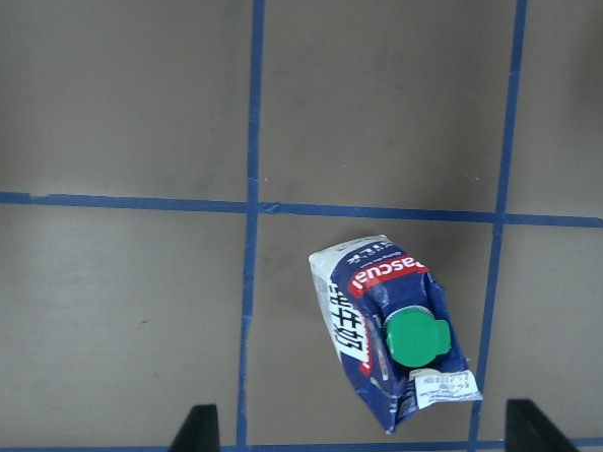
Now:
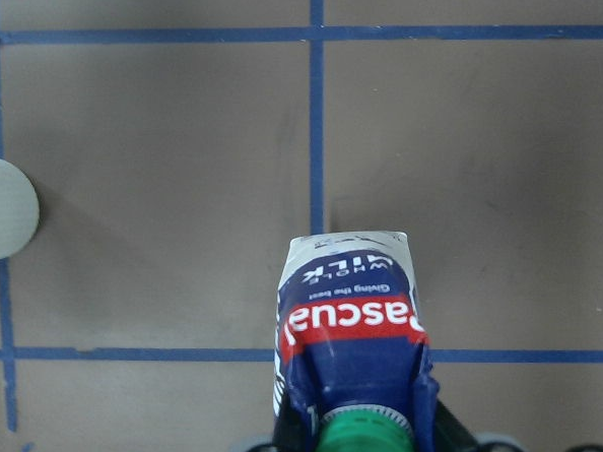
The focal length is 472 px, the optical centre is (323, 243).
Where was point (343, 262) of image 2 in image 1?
moved
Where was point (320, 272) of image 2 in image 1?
moved
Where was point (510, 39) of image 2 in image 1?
out of view
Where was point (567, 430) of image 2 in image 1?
hidden
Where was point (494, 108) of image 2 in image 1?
out of view
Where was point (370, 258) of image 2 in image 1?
moved
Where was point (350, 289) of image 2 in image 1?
moved
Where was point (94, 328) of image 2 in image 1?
out of view
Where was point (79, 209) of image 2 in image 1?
out of view
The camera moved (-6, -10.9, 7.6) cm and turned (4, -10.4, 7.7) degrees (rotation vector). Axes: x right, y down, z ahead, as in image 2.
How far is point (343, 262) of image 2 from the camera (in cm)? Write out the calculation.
Same point in image 1: it moved, so can't triangulate
Depth by eye ≈ 17.7 cm
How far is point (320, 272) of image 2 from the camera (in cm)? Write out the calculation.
Same point in image 1: it moved, so can't triangulate
Depth by eye ≈ 17.4 cm
